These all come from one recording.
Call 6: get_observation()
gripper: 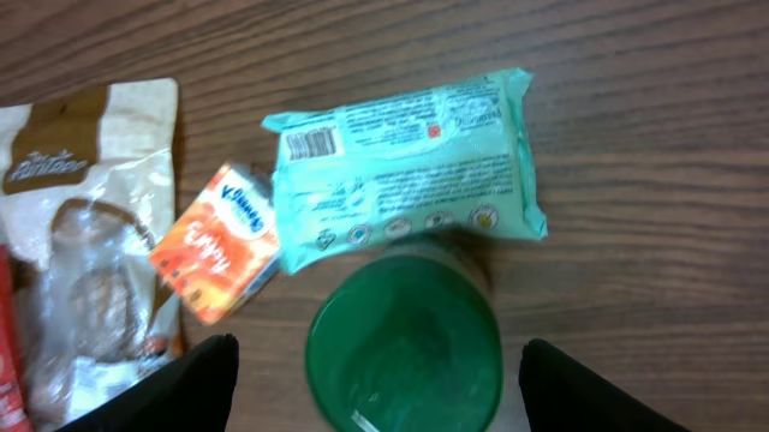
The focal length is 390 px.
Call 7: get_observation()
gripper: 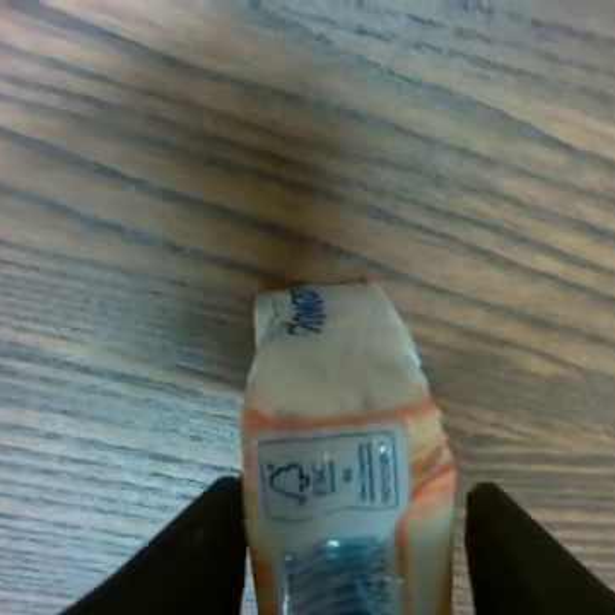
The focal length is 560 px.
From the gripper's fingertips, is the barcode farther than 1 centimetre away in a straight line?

Yes.

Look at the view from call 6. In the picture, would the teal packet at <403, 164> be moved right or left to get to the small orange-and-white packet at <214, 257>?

Left.

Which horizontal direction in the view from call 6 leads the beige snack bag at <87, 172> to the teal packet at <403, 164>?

Right.

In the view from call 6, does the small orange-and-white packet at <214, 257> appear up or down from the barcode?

Down.

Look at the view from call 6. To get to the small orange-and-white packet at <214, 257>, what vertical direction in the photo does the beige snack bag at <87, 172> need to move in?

Down.

